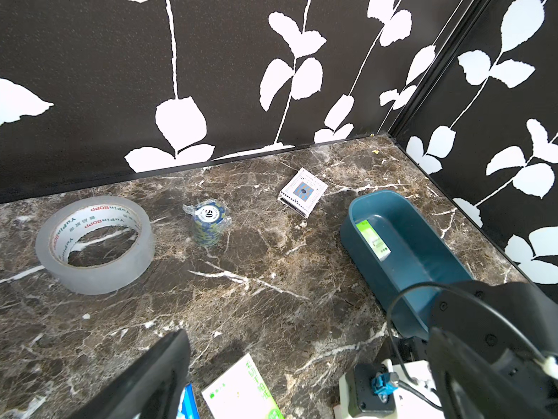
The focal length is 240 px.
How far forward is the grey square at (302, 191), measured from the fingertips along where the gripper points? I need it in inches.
13.9 inches
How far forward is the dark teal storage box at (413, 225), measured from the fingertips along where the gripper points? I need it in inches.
13.6 inches
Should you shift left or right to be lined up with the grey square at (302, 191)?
Left
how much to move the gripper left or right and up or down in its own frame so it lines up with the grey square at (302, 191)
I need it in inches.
Left: 0.8 inches / down: 3.6 inches
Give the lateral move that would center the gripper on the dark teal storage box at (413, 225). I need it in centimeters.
Right: 20.0 centimeters
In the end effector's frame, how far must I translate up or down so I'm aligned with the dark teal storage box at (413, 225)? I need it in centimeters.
Down: 15.8 centimeters
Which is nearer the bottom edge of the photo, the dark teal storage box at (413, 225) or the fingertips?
The fingertips
